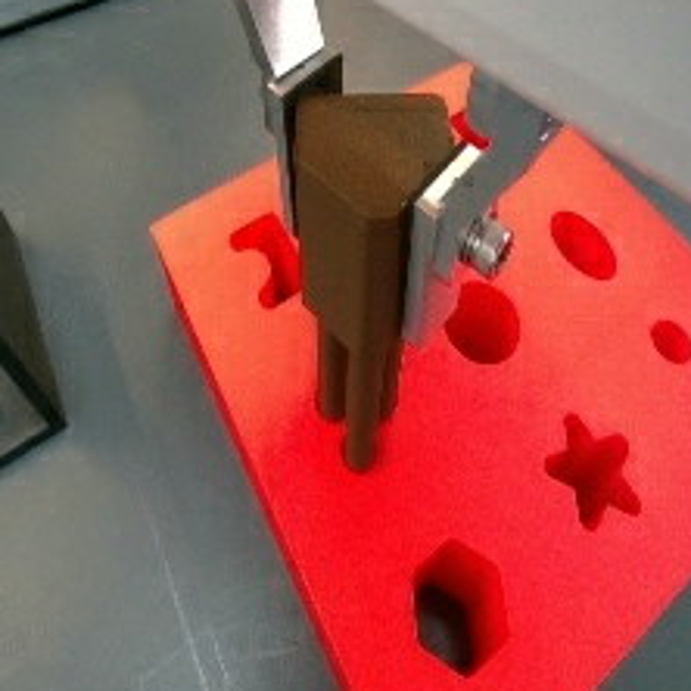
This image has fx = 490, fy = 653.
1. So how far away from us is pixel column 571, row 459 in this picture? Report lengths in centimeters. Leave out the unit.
21.2
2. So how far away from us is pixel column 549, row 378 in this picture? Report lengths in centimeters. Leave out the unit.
21.1
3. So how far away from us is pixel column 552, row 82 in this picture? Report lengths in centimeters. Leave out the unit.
7.1
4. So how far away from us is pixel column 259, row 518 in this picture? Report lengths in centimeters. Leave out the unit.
23.0
